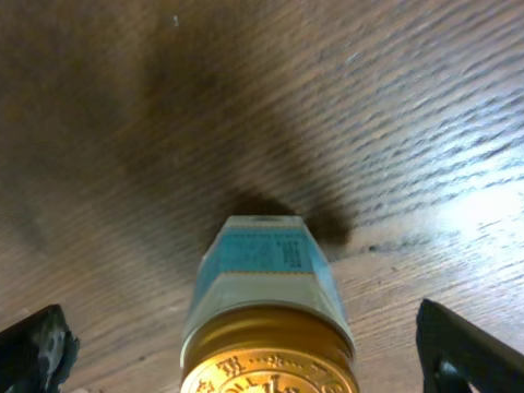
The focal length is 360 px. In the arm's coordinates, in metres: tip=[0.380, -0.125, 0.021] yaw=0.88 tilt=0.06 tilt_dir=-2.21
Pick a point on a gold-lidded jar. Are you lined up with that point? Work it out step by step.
Gold-lidded jar: pixel (264, 318)
Spot straight below the gripper: (233, 258)
Error right in the picture ≈ 0.009 m
Error up in the picture ≈ 0.016 m, ignoring height (the point only appears below the landing spot because of the viewpoint)
Picture right, in the arm's axes = (cos(yaw), sin(yaw)) = (cos(0.88), sin(0.88)) = (0.637, 0.771)
Picture up, in the arm's axes = (-sin(yaw), cos(yaw)) = (-0.771, 0.637)
Move = error right × picture right + error up × picture up = 0.009 × (0.637, 0.771) + 0.016 × (-0.771, 0.637) = (-0.007, 0.017) m
New position = tip + move = (0.380, -0.125) + (-0.007, 0.017) = (0.373, -0.108) m
Distance to move = √((-0.007)² + 0.017²) = 0.018 m
Lined up (within 0.02 m)? 0.018 < 0.02, so yes
